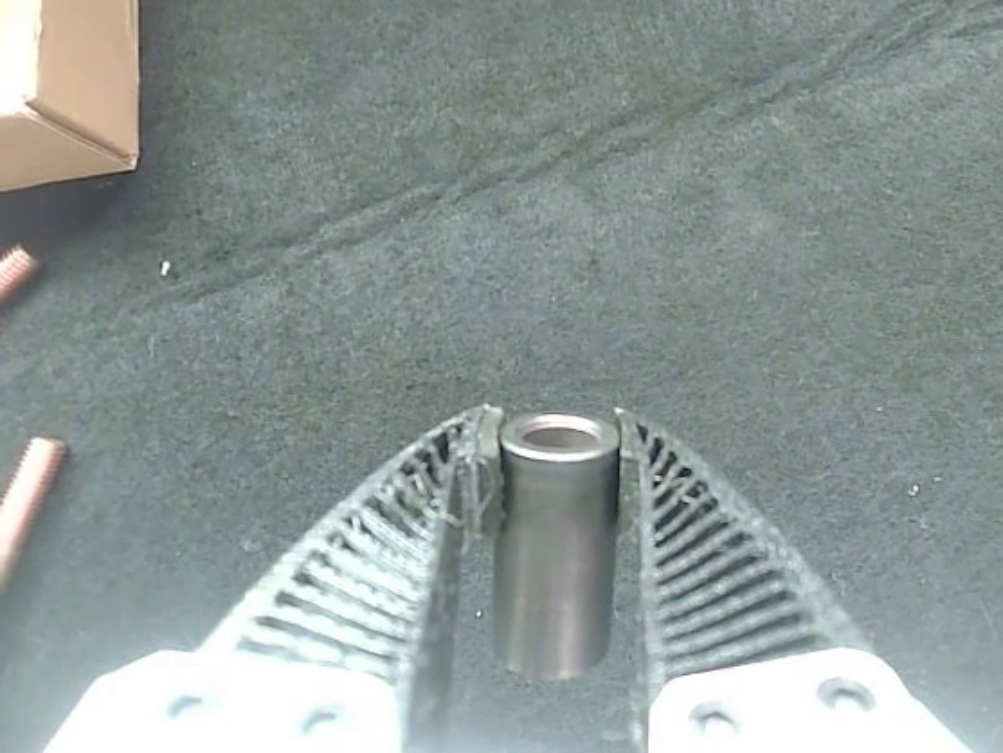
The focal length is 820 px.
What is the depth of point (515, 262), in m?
0.218
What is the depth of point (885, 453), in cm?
19.2
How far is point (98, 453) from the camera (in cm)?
23.3
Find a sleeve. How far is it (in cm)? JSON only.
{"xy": [553, 580], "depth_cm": 12.3}
